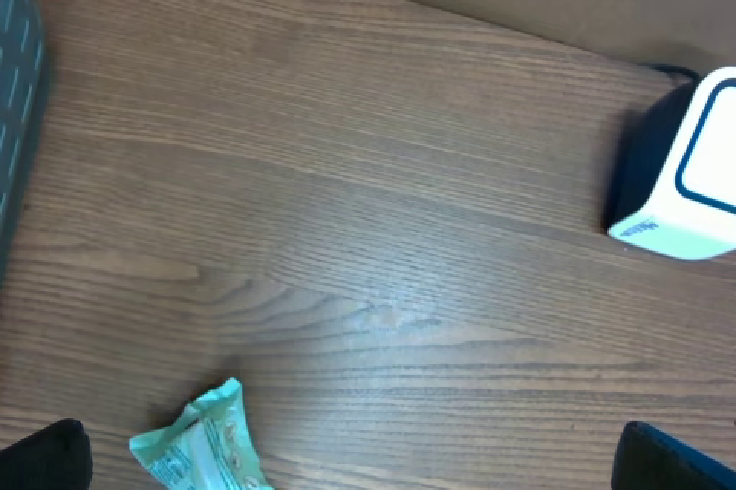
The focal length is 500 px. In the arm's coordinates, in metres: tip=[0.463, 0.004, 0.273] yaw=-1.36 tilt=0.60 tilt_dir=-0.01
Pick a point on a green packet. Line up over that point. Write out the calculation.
Green packet: pixel (198, 455)
Where the gripper would land: (287, 366)
Gap right in the image ~ -0.056 m
Gap up in the image ~ -0.053 m
Image right, in the arm's axes = (cos(yaw), sin(yaw)) = (cos(-1.36), sin(-1.36)) = (0.209, -0.978)
Image up, in the arm's axes = (-sin(yaw), cos(yaw)) = (0.978, 0.209)
Move = gap right * image right + gap up * image up = -0.056 * (0.209, -0.978) + (-0.053) * (0.978, 0.209) = (-0.064, 0.044) m
Target = tip + move = (0.463, 0.004) + (-0.064, 0.044) = (0.399, 0.048) m
Length of the move = sqrt((-0.064)**2 + 0.044**2) = 0.078 m
Lined up to begin with (within 0.02 m)? 0.078 >= 0.02, so no
